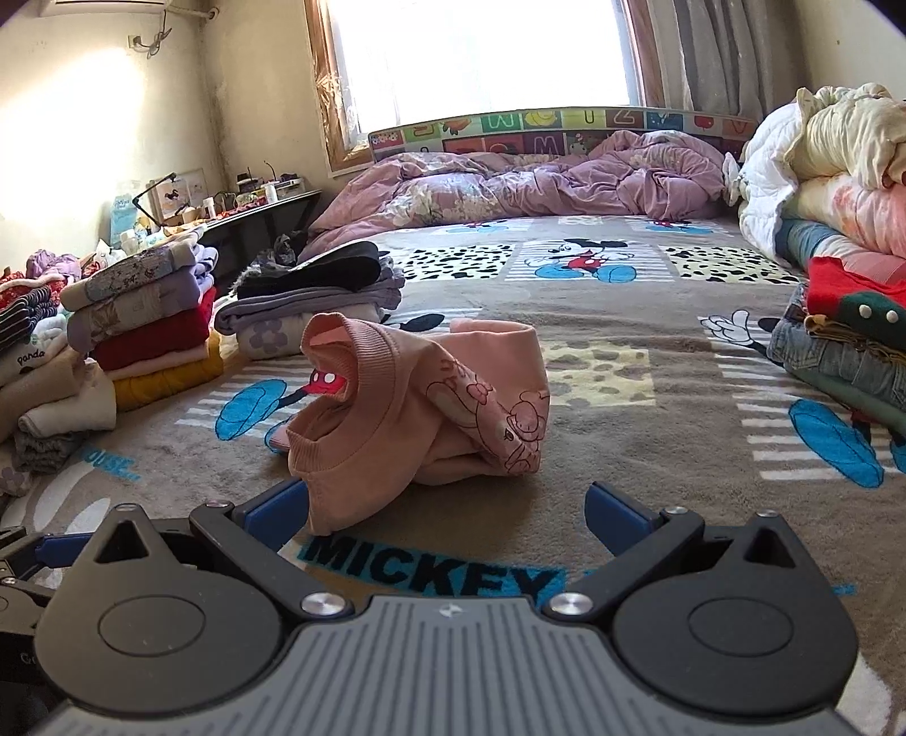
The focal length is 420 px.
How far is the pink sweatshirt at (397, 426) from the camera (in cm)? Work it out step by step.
Real size ~ 17.8 cm
Edge pixels: (289, 422), (544, 433)
Apparent size = sqrt((544 - 289)**2 + (433 - 422)**2) = 255 px
Depth = focal length * real size / apparent size = 420 * 17.8 / 255 = 29.3 cm
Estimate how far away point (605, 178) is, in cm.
131.2
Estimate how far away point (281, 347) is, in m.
0.565
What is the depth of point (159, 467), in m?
0.368
